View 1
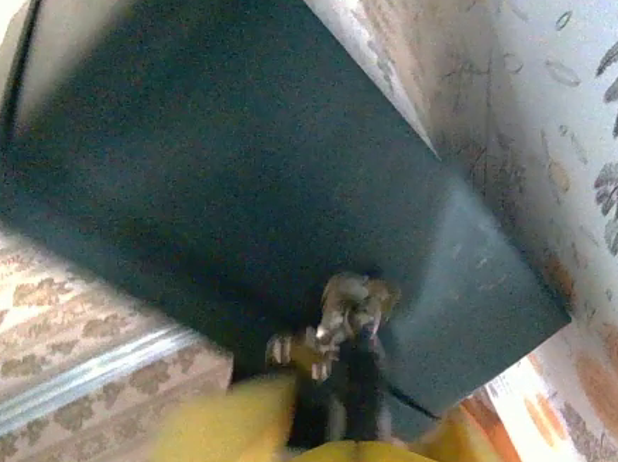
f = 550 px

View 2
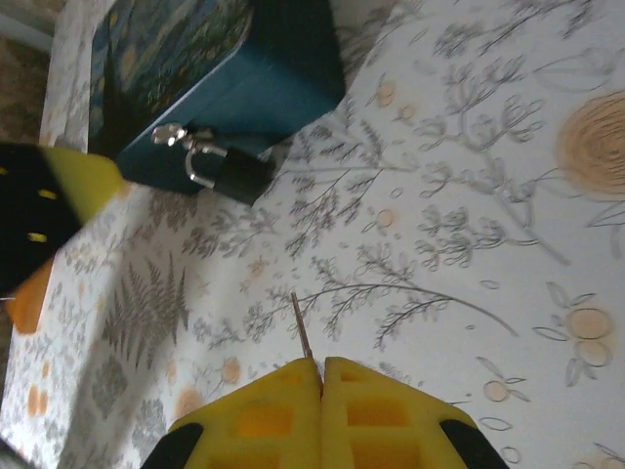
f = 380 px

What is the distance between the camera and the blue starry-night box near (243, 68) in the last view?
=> Approx. 0.178 m.
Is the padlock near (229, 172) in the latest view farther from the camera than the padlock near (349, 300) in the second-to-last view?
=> Yes.
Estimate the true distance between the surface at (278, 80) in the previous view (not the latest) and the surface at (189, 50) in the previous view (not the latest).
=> Approx. 0.016 m.
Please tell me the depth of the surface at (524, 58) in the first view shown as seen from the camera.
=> Approx. 0.141 m.
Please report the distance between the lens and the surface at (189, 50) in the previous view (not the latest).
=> Approx. 0.096 m.
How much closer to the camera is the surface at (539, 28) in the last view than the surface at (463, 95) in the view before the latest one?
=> 0.040 m.
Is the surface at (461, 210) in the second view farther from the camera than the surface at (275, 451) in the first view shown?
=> Yes.
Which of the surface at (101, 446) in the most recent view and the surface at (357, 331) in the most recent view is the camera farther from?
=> The surface at (101, 446) in the most recent view.
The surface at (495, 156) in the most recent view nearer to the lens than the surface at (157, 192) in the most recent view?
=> Yes.
